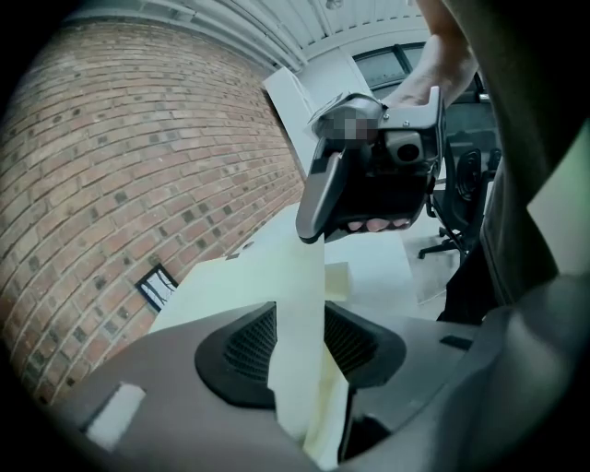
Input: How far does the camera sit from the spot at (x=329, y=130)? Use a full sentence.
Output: Measured from the camera, the spot at (x=329, y=130) is 118 mm away.
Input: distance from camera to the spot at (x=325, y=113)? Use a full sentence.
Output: The camera is separated from the spot at (x=325, y=113) by 111 mm.
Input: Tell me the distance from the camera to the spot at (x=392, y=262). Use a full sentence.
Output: The distance between the lens and the spot at (x=392, y=262) is 210 mm.
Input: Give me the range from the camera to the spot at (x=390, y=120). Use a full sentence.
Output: The distance from the camera to the spot at (x=390, y=120) is 77 mm.
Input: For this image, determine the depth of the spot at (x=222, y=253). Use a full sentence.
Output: The camera sees the spot at (x=222, y=253) at a depth of 559 mm.
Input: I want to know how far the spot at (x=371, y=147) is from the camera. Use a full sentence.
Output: The distance from the camera to the spot at (x=371, y=147) is 106 mm.
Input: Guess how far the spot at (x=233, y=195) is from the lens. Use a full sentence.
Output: In this image, the depth of the spot at (x=233, y=195) is roughly 656 mm.
